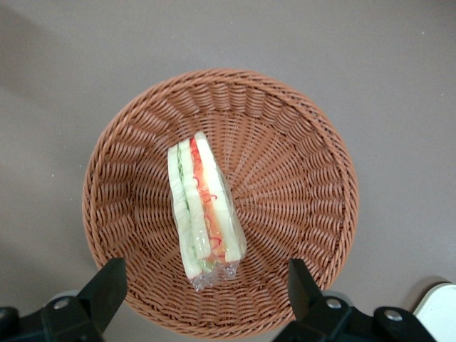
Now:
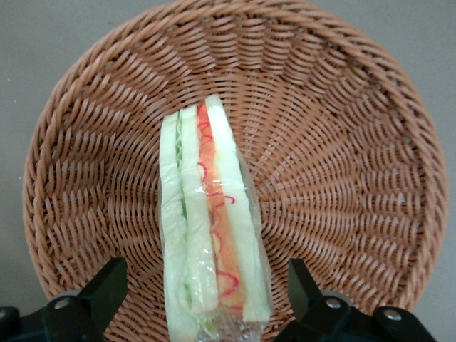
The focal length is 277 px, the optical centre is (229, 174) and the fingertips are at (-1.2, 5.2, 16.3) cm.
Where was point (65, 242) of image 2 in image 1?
[110, 238]
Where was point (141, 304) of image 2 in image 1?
[164, 280]
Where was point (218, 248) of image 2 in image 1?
[209, 224]
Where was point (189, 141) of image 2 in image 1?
[186, 163]
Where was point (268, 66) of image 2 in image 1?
[235, 107]
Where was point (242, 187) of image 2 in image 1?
[221, 189]
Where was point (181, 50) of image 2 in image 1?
[176, 105]
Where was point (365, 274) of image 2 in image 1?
[317, 242]
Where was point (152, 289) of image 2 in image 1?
[170, 269]
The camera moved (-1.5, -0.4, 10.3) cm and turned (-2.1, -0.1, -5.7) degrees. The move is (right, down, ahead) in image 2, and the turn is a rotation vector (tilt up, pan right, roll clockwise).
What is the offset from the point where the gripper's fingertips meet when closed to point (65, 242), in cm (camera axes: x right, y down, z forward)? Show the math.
Match in image 1: (110, 238)
Lens distortion: small
Corrected for the turn = (110, 238) rotated by (2.1, 0.1, 5.7) degrees = (106, 215)
Shift in x = 106 - 65 = 41 px
Pixels from centre = 106 - 229 = -123 px
Depth = (focal length * move right - pixels from centre * move ahead) / shift = (277 * (-1.5) - (-123) * 10.3) / 41 = (-415.5 - (-1266.9)) / 41 = 851.4 / 41 = 20.8 cm
Right of the camera: about -12.5 cm
Down from the camera: about 5.1 cm
From the fingertips = (right, down, depth) - fingertips = (-12.5, 5.1, 20.8) - (-1.2, 5.2, 16.3) = (-11.3, -0.1, 4.5) cm
Would closing now pinch that exact spot? no
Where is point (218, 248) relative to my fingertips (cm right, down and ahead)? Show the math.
Match in image 1: (209, 224)
Lens distortion: small
Corrected for the turn = (209, 224) rotated by (2.1, 0.1, 5.7) degrees = (205, 211)
Shift in y = 211 - 248 = -37 px
Pixels from centre = 211 - 174 = 37 px
Depth = (focal length * move down - pixels from centre * move ahead) / shift = (277 * (-0.4) - 37 * 10.3) / (-37) = (-110.8 - 381.1) / (-37) = -491.9 / (-37) = 13.3 cm
Right of the camera = (x - centre x) * depth / focal length = (218 - 229) * 13.3 / 277 = -0.5 cm
Down from the camera = (y - centre y) * depth / focal length = (248 - 174) * 13.3 / 277 = 3.6 cm
From the fingertips = (right, down, depth) - fingertips = (-0.5, 3.6, 13.3) - (-1.2, 5.2, 16.3) = (0.7, -1.6, -3.0) cm
Would closing now pinch that exact spot? no
